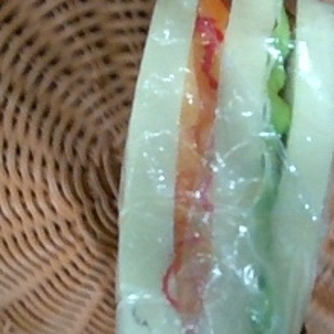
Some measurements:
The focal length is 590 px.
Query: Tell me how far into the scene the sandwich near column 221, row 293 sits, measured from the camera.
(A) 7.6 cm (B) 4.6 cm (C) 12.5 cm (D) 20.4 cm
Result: C
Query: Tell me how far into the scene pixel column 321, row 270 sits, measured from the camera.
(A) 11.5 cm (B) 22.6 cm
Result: B
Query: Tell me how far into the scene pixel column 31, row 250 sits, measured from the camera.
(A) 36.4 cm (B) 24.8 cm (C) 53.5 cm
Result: B
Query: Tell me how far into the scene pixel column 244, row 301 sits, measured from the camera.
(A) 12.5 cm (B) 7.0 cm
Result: A
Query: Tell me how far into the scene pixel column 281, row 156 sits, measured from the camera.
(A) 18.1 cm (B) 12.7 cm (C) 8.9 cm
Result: B
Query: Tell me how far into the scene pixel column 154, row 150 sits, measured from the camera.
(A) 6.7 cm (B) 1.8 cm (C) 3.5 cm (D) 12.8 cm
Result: D
